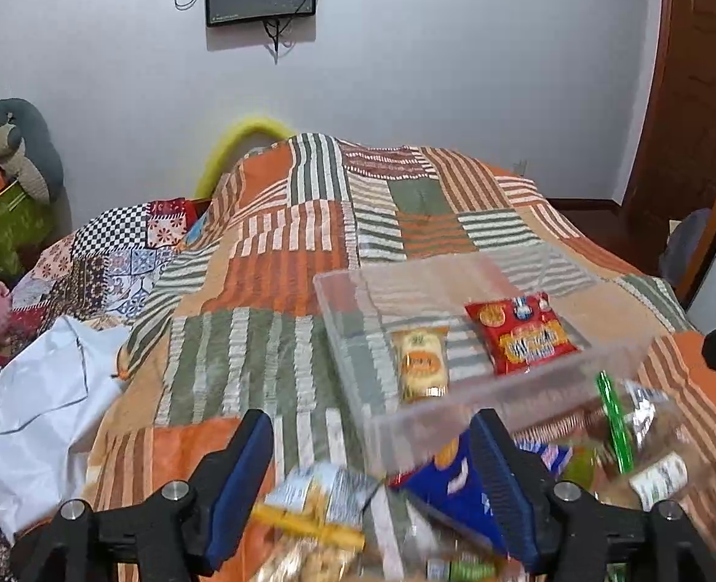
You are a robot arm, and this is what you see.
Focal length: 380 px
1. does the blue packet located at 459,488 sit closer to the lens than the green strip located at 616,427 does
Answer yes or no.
yes
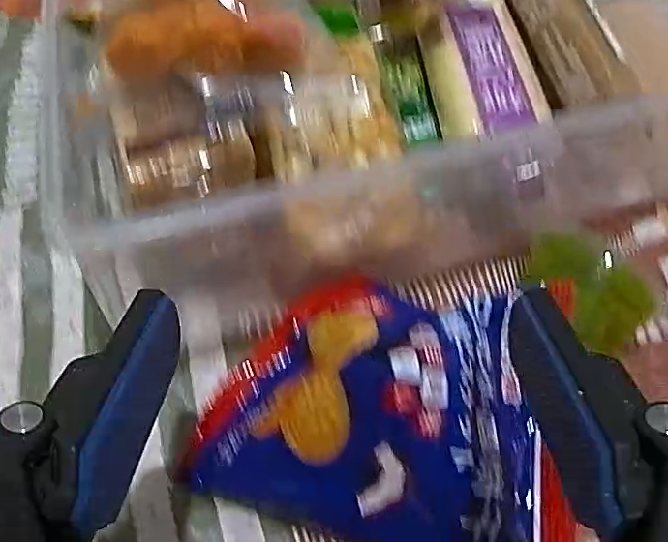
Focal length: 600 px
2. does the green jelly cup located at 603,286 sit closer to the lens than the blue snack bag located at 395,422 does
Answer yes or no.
no
